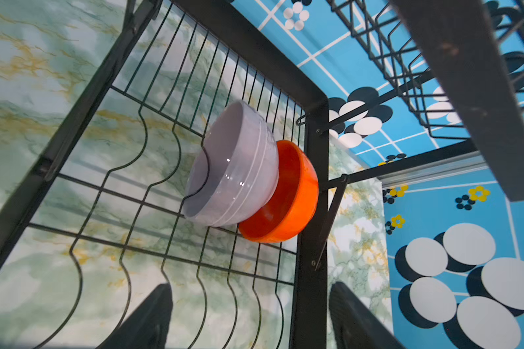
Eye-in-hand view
Need to align with the pale lilac bowl at [234, 168]: what's my horizontal and vertical correction?
0.009 m to the left and 0.015 m up, then it's aligned.
Along the approach axis only, how far from the fingertips to the pale lilac bowl at [234, 168]?
About 0.086 m along the axis.
